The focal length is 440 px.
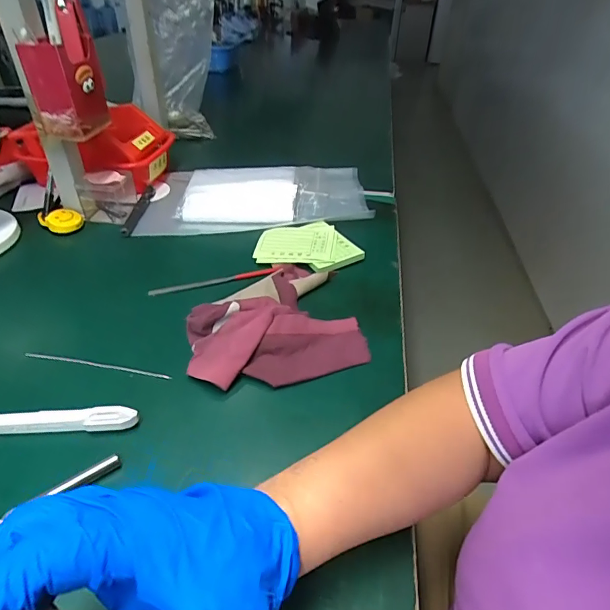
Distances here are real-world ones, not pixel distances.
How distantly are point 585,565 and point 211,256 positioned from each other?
470 millimetres

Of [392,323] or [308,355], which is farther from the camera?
[392,323]

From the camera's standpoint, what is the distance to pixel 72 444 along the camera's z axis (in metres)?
0.341

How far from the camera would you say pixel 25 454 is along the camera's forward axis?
1.104 feet

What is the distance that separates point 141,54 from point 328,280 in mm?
595

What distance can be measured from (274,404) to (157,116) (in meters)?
0.711

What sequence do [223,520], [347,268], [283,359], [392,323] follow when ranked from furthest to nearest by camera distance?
[347,268] → [392,323] → [283,359] → [223,520]

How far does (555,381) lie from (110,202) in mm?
602

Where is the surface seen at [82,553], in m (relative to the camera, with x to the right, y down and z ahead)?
(-0.079, 0.089, 0.156)

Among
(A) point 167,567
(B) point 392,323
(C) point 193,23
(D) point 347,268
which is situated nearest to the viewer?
(A) point 167,567

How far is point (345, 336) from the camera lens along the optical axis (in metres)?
0.434

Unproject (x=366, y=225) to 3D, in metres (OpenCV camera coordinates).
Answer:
(0.086, -0.110, 0.611)

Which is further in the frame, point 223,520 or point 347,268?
point 347,268

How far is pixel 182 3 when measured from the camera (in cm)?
85.9

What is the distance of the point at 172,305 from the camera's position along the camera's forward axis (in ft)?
1.657

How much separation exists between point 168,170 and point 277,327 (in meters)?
0.464

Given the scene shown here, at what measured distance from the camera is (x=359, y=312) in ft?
1.545

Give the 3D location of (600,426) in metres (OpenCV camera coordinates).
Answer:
(0.150, 0.062, 0.223)

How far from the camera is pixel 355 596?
0.862ft

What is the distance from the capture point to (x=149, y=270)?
1.796 ft

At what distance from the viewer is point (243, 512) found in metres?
0.209

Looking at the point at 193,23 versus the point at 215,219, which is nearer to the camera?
the point at 215,219

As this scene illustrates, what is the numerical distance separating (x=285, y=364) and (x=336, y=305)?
10.7cm
